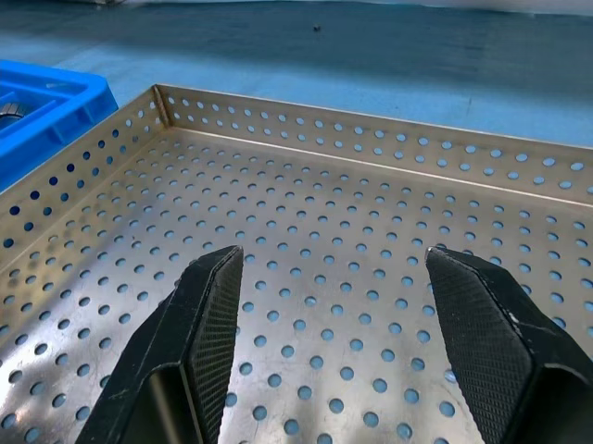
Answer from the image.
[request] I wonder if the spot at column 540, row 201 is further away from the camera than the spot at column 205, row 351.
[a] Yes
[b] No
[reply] [a] Yes
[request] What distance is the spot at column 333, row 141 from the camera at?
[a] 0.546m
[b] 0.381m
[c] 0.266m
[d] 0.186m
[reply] [c] 0.266m
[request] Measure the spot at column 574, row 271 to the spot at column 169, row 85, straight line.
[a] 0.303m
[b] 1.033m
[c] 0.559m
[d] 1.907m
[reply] [a] 0.303m
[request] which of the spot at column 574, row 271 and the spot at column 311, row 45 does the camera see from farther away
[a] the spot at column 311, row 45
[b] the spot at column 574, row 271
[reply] [a] the spot at column 311, row 45
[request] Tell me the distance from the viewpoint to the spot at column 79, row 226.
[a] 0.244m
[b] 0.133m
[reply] [a] 0.244m
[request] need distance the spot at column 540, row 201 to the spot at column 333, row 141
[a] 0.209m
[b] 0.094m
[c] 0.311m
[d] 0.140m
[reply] [d] 0.140m
